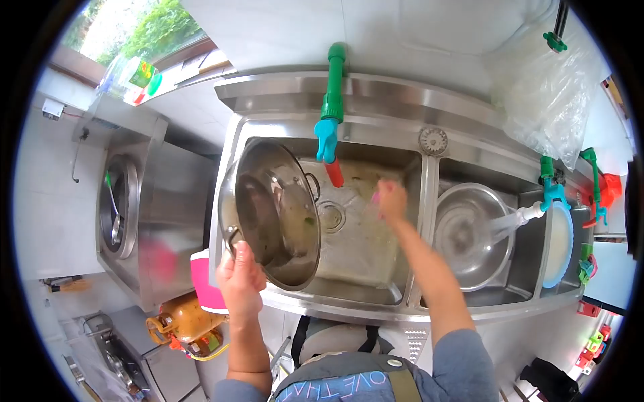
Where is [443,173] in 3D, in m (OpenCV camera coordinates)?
(0.406, -0.120, 0.637)

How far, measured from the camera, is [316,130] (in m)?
0.280

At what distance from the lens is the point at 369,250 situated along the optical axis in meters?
0.674

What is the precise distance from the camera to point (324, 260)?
71.1 centimetres

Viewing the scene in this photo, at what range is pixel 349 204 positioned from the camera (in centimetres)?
70.2

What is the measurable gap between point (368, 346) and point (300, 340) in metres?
0.222

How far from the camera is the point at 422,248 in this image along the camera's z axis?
1.223ft

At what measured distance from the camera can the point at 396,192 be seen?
43.5 centimetres

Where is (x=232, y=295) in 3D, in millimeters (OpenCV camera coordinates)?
(-125, 116, 230)

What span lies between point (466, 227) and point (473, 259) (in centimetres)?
12.5

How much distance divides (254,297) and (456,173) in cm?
70.6

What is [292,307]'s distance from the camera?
0.512m

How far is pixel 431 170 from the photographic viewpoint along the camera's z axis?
0.481m

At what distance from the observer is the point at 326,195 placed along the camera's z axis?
0.711 m

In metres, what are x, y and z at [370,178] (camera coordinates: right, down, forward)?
(0.147, -0.099, 0.692)
